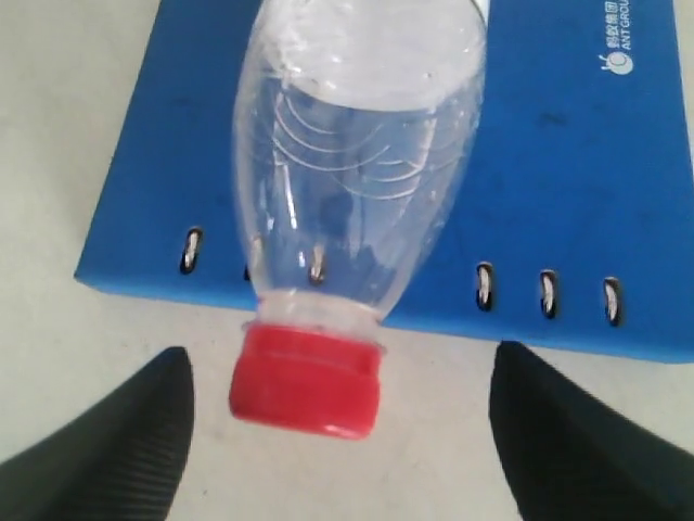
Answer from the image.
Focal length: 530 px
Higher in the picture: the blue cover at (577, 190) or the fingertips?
the blue cover at (577, 190)
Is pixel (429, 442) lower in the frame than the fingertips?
yes
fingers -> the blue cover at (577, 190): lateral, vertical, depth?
right: 0.074 m; up: 0.027 m; forward: 0.067 m
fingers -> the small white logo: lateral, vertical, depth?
right: 0.098 m; up: 0.065 m; forward: 0.101 m
